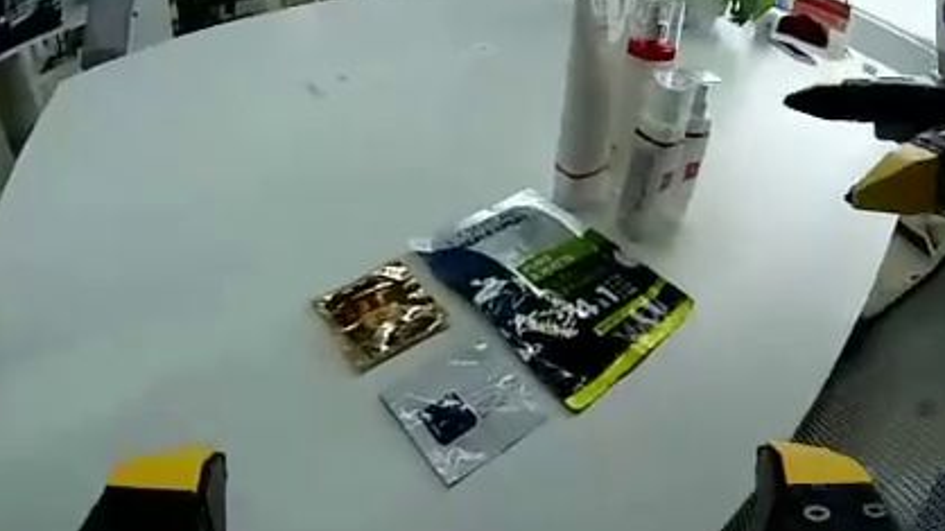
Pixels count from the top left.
Q1. gripper aperture needed for the crinkled gold foil packet at (385, 312)? (in meters) Reply in plain English.
A1. Approximately 0.06 meters.

Q2. In this picture, how far from the camera is the crinkled gold foil packet at (385, 312)? (in meters) Reply in plain English.
A2. The depth is 0.28 meters.

